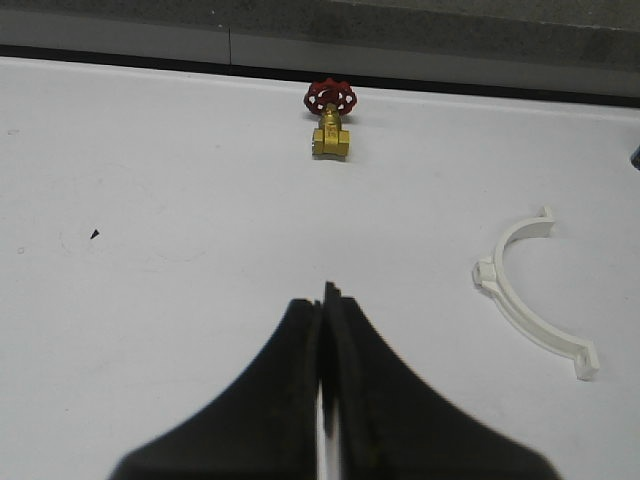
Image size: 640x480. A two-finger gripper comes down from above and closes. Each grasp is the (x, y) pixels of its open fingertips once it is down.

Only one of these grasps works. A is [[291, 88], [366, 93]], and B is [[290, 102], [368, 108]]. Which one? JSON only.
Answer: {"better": "B", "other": "misses"}

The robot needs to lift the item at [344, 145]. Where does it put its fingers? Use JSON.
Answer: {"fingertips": [[294, 99], [365, 112]]}

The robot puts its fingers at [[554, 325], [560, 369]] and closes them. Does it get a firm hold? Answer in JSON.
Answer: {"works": true}

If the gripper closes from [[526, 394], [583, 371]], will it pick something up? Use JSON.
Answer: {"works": false, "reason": "finger_hits_object"}

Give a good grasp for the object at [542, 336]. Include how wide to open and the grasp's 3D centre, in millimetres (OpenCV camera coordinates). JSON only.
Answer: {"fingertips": [[460, 272], [511, 280]], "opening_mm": 41, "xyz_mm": [131, 47, 391]}

